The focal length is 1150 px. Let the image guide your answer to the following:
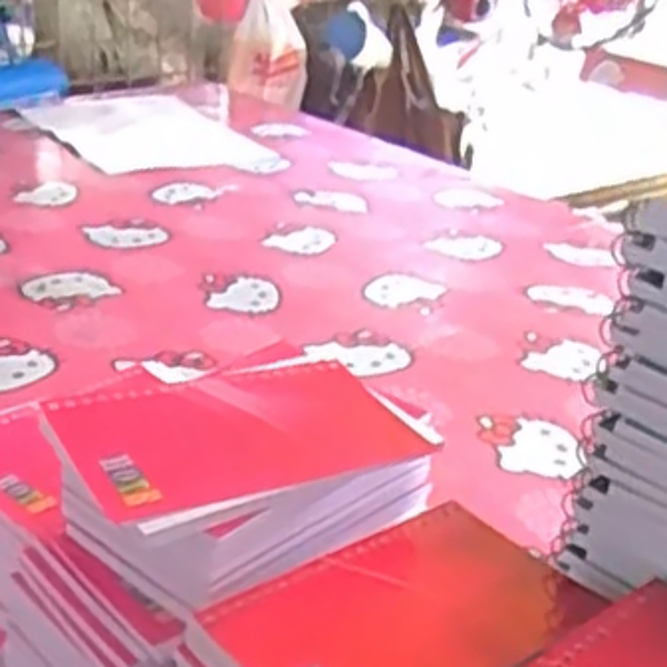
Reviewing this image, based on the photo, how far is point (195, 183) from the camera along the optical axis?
124.3 centimetres

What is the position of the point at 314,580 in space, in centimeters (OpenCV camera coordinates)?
(-0.7, 8.8, 40.1)

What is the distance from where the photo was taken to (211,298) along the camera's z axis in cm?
97.3

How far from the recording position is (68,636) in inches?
16.89

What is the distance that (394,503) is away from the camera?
46.5cm

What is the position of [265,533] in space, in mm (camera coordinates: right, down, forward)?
(-24, 71, 400)

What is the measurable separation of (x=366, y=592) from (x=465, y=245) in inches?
30.79

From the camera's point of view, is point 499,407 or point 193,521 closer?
point 193,521

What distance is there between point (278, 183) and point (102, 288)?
36.7 centimetres

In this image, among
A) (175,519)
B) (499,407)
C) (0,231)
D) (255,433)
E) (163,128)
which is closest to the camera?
(175,519)

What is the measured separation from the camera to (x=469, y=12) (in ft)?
6.658

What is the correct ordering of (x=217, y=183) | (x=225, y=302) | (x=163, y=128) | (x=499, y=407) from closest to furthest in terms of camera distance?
(x=499, y=407) < (x=225, y=302) < (x=217, y=183) < (x=163, y=128)

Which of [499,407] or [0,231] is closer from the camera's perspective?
[499,407]

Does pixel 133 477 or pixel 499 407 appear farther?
pixel 499 407

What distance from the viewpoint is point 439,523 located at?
0.439 meters

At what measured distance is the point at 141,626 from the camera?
409 mm

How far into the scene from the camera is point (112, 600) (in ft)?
1.379

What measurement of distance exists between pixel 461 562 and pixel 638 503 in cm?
6.6

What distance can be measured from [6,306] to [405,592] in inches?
23.27

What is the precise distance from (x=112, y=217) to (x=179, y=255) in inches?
4.57

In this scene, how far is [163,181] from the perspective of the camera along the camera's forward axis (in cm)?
123.5

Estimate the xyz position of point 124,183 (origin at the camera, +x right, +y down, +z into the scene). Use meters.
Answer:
(-0.223, -0.158, 1.222)
